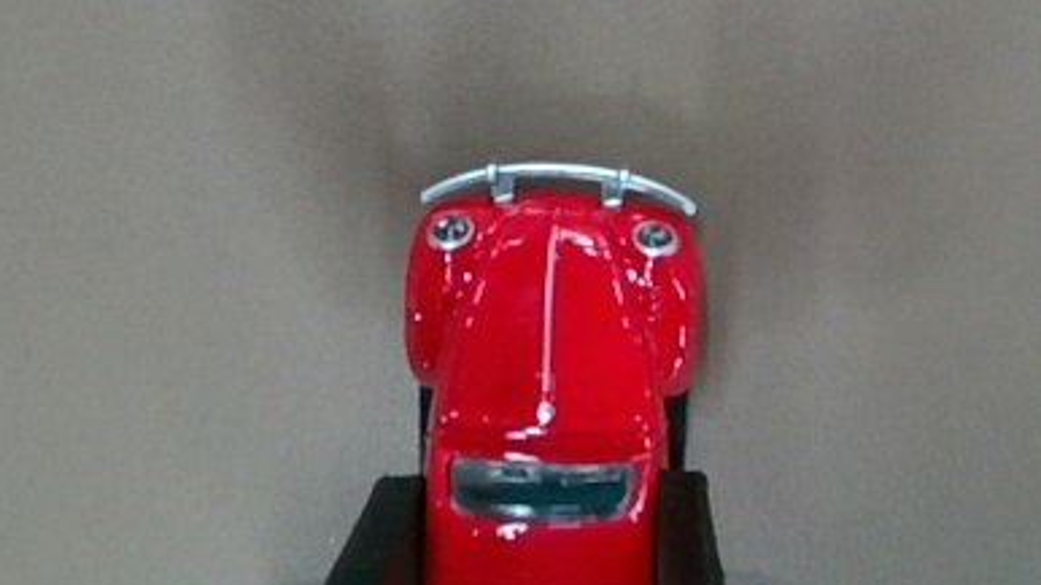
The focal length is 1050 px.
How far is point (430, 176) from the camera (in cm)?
17.0
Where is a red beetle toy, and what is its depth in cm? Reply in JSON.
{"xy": [554, 273], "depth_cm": 14.3}
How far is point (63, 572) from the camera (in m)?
0.180
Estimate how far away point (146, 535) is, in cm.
17.9
